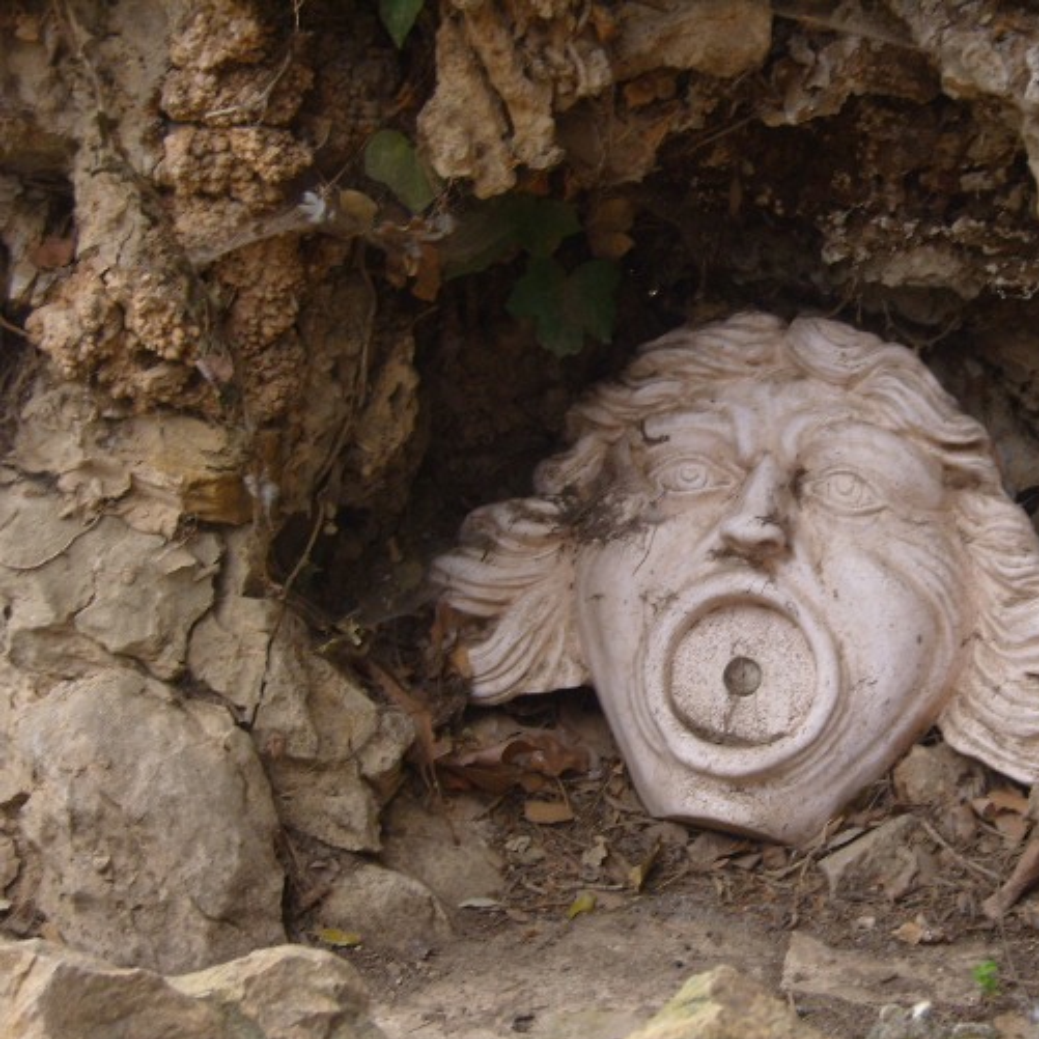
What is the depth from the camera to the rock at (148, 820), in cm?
192.7
